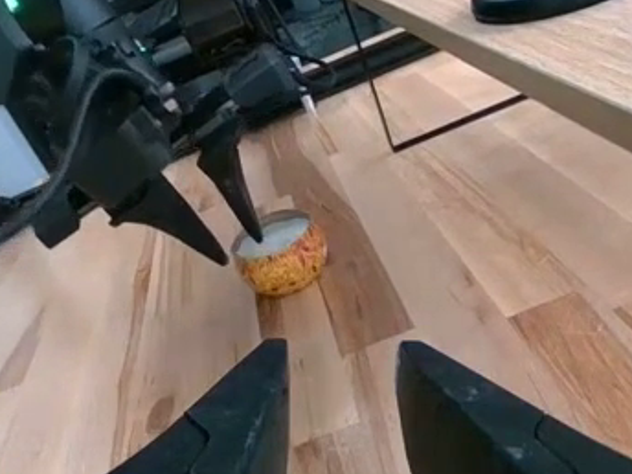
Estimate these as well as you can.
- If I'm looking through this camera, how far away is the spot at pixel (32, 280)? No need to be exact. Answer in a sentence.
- The distance from the camera to the spot at pixel (32, 280) is 582 millimeters.
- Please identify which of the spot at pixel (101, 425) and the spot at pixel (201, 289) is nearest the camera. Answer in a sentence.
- Between the spot at pixel (101, 425) and the spot at pixel (201, 289), the one that comes first in depth is the spot at pixel (101, 425).
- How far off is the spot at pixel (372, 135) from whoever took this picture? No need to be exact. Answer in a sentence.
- Seen from the camera, the spot at pixel (372, 135) lies at a depth of 585 millimeters.
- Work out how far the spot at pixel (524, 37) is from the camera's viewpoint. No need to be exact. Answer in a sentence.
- From the lens, the spot at pixel (524, 37) is about 213 millimeters away.
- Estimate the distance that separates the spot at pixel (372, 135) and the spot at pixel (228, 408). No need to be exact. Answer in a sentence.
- The real-world distance between the spot at pixel (372, 135) and the spot at pixel (228, 408) is approximately 529 millimeters.
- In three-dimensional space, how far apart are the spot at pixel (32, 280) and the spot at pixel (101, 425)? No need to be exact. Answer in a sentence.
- A straight line from the spot at pixel (32, 280) to the spot at pixel (101, 425) would be 286 millimeters long.
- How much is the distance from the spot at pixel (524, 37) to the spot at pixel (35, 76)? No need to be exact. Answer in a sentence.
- The spot at pixel (35, 76) lies at a distance from the spot at pixel (524, 37) of about 214 millimeters.
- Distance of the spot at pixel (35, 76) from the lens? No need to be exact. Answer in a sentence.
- The image puts the spot at pixel (35, 76) at a depth of 277 millimeters.
